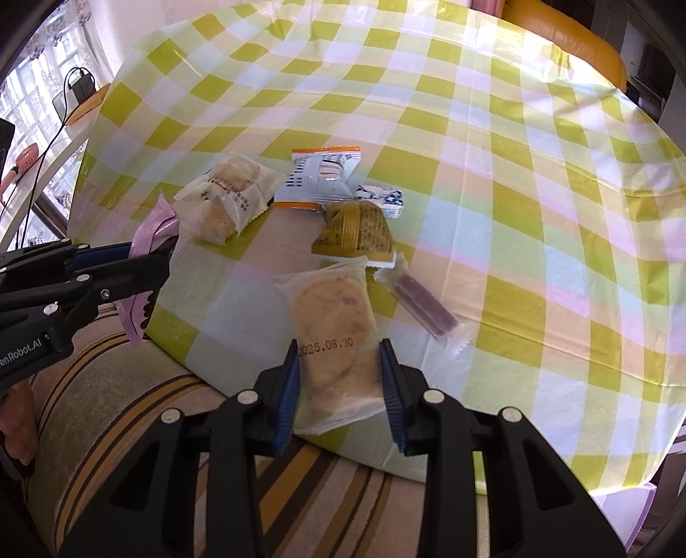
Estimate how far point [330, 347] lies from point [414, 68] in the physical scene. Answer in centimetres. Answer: 43.7 cm
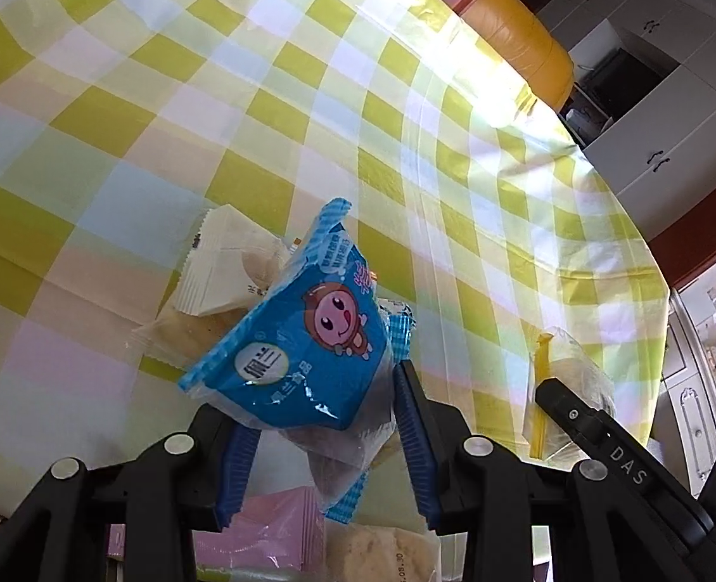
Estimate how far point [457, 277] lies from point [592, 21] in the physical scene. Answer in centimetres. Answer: 341.2 cm
